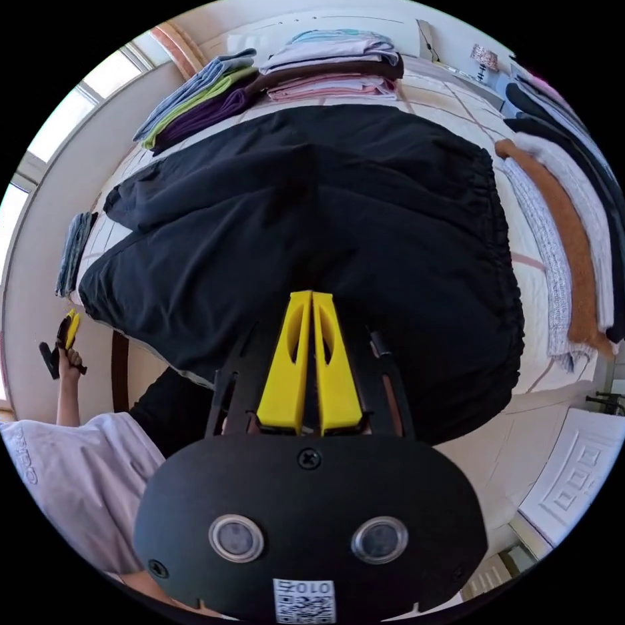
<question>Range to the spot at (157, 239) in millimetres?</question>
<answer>~237mm</answer>
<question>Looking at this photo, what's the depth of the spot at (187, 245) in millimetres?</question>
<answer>~218mm</answer>
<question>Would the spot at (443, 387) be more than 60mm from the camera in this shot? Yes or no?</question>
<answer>yes</answer>
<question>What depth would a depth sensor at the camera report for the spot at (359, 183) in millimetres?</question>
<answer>~158mm</answer>
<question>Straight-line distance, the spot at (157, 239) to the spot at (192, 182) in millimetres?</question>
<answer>~114mm</answer>
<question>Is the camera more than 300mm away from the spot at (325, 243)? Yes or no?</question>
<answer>no</answer>
